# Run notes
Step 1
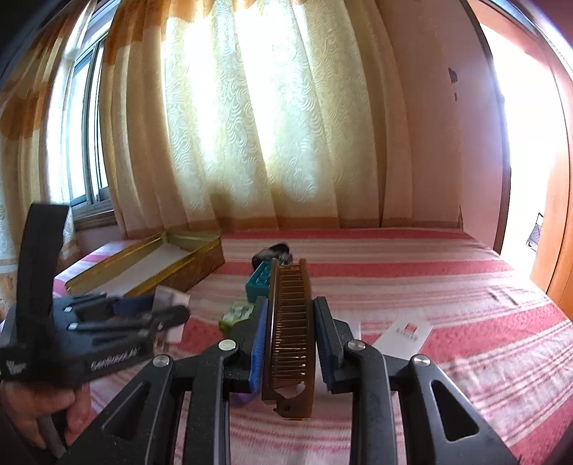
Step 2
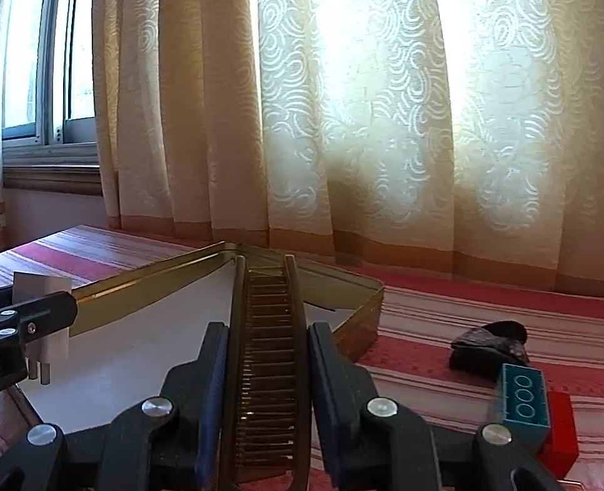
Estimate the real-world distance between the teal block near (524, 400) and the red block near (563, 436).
1.5 inches.
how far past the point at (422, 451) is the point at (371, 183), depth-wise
16.8 inches.
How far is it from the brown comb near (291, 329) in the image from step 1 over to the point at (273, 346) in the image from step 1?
0.5 inches.
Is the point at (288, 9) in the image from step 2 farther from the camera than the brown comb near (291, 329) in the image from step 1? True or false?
True.
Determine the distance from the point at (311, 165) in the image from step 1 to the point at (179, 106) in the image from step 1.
14.7 inches.
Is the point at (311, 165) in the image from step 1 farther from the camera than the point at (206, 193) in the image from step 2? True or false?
False.
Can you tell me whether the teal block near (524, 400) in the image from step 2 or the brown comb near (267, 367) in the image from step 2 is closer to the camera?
The brown comb.
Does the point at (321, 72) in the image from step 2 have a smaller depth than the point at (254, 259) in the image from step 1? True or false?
False.
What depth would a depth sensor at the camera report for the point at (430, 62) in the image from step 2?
15.3 inches.
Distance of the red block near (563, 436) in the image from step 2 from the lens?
6.8 inches.
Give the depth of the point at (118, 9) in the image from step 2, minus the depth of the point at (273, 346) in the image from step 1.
16.0 inches.
